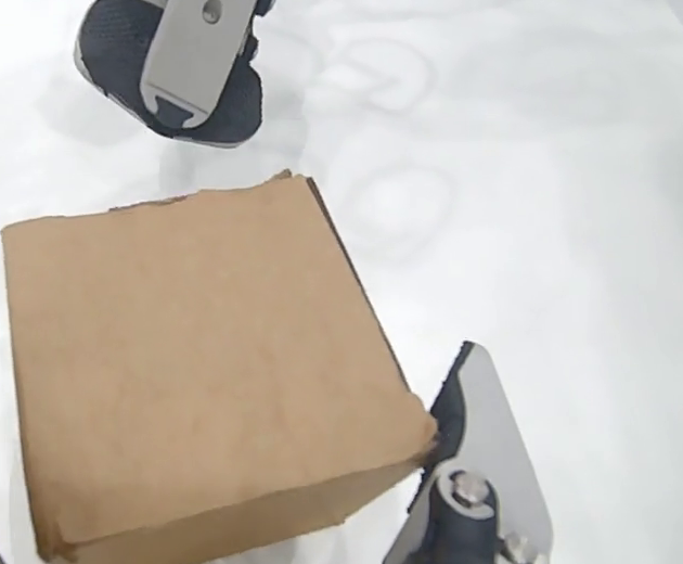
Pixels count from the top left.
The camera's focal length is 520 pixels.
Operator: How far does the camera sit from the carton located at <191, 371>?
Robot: 0.099 m
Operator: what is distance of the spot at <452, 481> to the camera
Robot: 0.092 m
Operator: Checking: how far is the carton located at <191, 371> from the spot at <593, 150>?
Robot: 0.285 m
